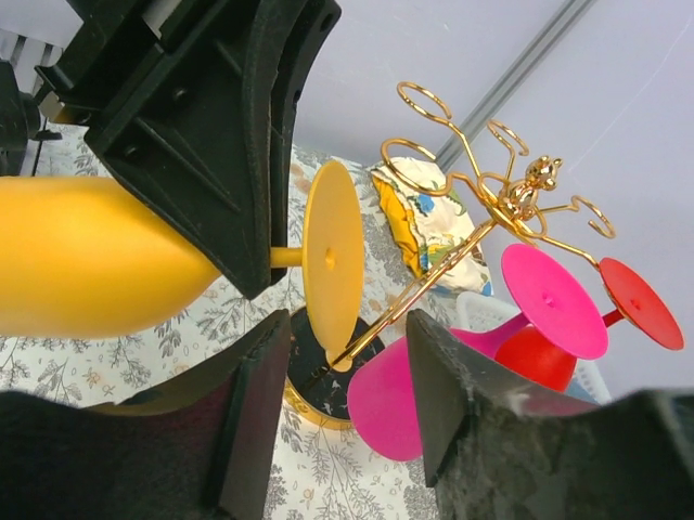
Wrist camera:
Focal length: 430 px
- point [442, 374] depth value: 0.09 meters
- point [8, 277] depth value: 0.17 meters
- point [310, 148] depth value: 0.79 meters
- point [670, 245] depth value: 0.58 meters
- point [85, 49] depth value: 0.13 meters
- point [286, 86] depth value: 0.17 meters
